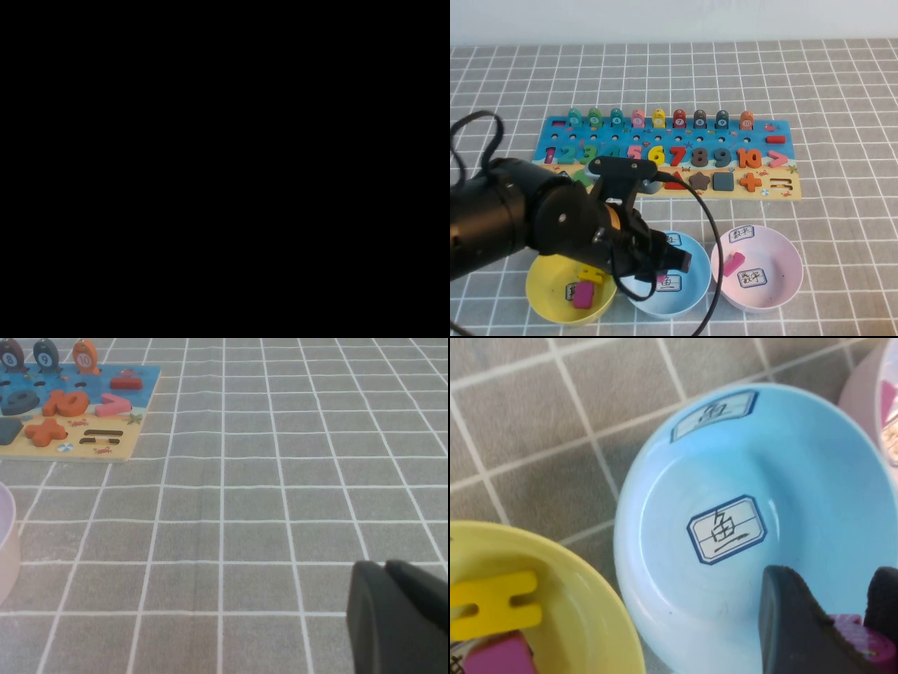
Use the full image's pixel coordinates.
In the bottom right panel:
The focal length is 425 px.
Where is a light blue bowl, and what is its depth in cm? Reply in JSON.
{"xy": [800, 478], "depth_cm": 20.7}
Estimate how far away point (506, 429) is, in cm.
18.8
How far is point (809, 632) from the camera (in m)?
0.08
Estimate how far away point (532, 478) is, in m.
0.19
